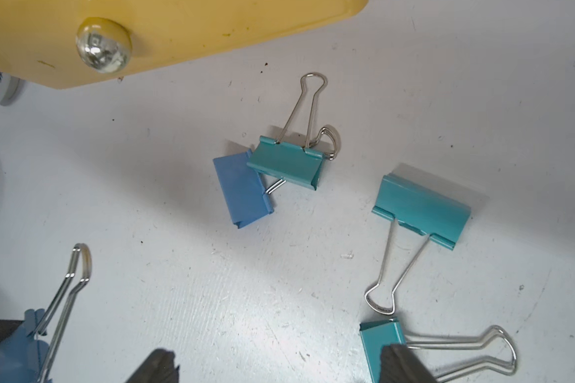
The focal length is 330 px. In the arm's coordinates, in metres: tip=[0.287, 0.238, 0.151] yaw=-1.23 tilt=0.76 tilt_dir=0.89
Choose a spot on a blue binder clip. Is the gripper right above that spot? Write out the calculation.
Blue binder clip: pixel (22, 358)
Spot straight below the gripper: (350, 284)
Error right in the picture ~ -0.127 m
Error up in the picture ~ -0.024 m
Picture right, in the arm's axes = (cos(yaw), sin(yaw)) = (cos(-1.23), sin(-1.23)) = (0.334, -0.942)
Picture up, in the arm's axes = (-sin(yaw), cos(yaw)) = (0.942, 0.334)
Move = error right * picture right + error up * picture up = -0.127 * (0.334, -0.942) + (-0.024) * (0.942, 0.334) = (-0.065, 0.112) m
Target = tip + move = (0.287, 0.238) + (-0.065, 0.112) = (0.222, 0.350) m
Length of the move = sqrt((-0.065)**2 + 0.112**2) = 0.129 m
Lined up (within 0.02 m)? 0.129 >= 0.02, so no
